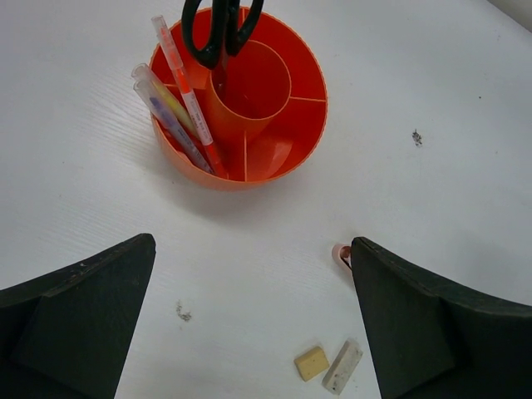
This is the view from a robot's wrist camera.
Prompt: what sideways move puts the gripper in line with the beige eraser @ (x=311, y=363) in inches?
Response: right 2.2 in

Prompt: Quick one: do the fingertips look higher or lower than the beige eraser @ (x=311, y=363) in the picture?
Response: higher

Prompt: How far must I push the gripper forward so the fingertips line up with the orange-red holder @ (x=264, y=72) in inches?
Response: roughly 6.7 in

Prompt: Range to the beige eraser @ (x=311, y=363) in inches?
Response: roughly 13.5 in

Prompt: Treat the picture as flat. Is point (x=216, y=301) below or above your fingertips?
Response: below

